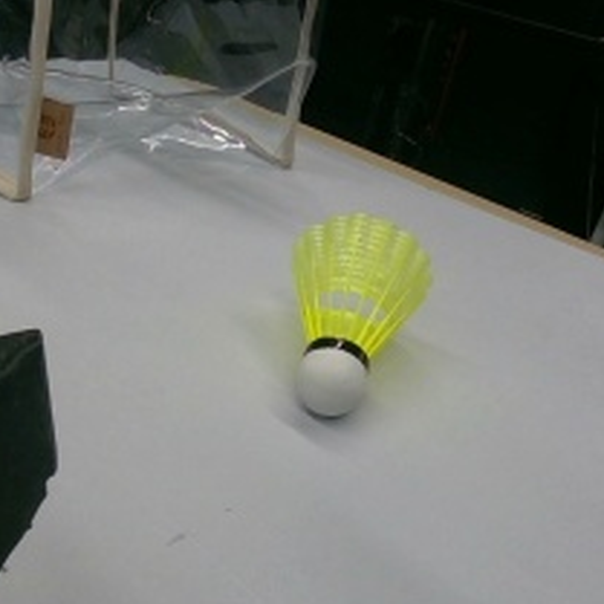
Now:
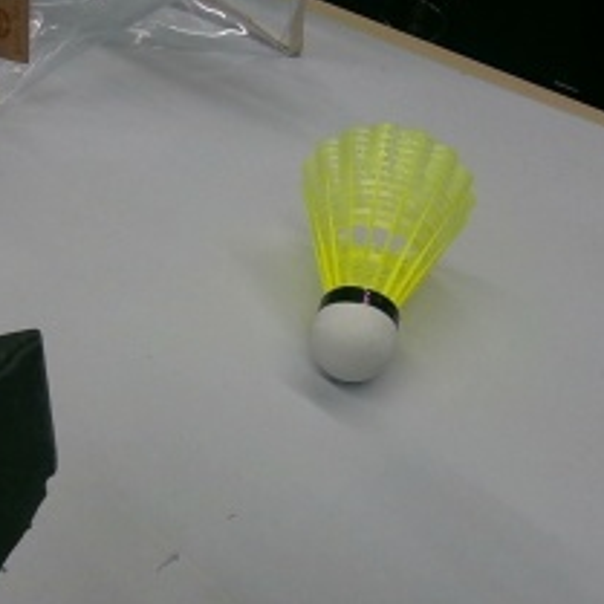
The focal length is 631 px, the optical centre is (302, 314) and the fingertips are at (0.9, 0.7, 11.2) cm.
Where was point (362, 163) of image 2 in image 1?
[341, 242]
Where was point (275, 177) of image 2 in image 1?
[267, 260]
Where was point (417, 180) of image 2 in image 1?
[385, 257]
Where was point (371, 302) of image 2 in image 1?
[346, 348]
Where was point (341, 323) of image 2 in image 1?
[322, 365]
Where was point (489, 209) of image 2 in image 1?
[449, 294]
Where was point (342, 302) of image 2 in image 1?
[322, 348]
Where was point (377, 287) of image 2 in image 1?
[351, 338]
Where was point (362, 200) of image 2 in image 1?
[340, 271]
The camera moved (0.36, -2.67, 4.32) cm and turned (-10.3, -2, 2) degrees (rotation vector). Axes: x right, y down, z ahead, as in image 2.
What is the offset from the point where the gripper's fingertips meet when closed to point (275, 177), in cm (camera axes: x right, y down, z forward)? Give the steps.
Same point in image 1: (267, 260)
Lens distortion: small
Corrected for the turn = (267, 260) rotated by (10.3, 2, -2) degrees = (284, 144)
Disparity in y = 144 - 177 = -33 px
Pixels from centre = 144 - 314 = -170 px
Depth = (focal length * move down - pixels from centre * move ahead) / disparity = (631 * (-2.67) - (-170) * 4.32) / (-33) = (-1684.77 - (-734.4)) / (-33) = -950.37 / (-33) = 28.8 cm
Right of the camera = (x - centre x) * depth / focal length = (275 - 302) * 28.8 / 631 = -1.2 cm
Down from the camera = (y - centre y) * depth / focal length = (177 - 314) * 28.8 / 631 = -6.3 cm
Offset = (right, down, depth) - fingertips = (-1.2, -6.3, 28.8) - (0.9, 0.7, 11.2) = (-2.1, -7.0, 17.6) cm
Is that point where the fingertips would close? no
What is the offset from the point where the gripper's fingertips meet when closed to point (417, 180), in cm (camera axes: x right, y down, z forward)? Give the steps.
Same point in image 1: (385, 257)
Lens distortion: small
Corrected for the turn = (385, 257) rotated by (10.3, 2, -2) degrees = (407, 135)
Disparity in y = 135 - 180 = -45 px
Pixels from centre = 135 - 314 = -179 px
Depth = (focal length * move down - pixels from centre * move ahead) / disparity = (631 * (-2.67) - (-179) * 4.32) / (-45) = (-1684.77 - (-773.28)) / (-45) = -911.49 / (-45) = 20.3 cm
Right of the camera = (x - centre x) * depth / focal length = (417 - 302) * 20.3 / 631 = 3.7 cm
Down from the camera = (y - centre y) * depth / focal length = (180 - 314) * 20.3 / 631 = -4.3 cm
Offset = (right, down, depth) - fingertips = (3.7, -4.3, 20.3) - (0.9, 0.7, 11.2) = (2.8, -5.0, 9.1) cm
Is that point where the fingertips would close? no
